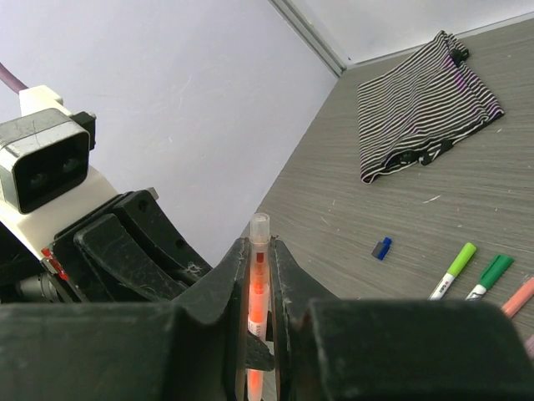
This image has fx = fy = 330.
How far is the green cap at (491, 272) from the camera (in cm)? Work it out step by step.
Actual size ≈ 3.9 cm
Opposite edges: (481, 285), (506, 256)
Size in the image = √((506 - 481)² + (285 - 256)²) = 38 px
Depth = focal length · actual size / size in the image = 330 · 3.9 / 38 = 33.9 cm
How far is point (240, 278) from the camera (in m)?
0.096
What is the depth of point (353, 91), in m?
0.770
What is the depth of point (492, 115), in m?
0.441
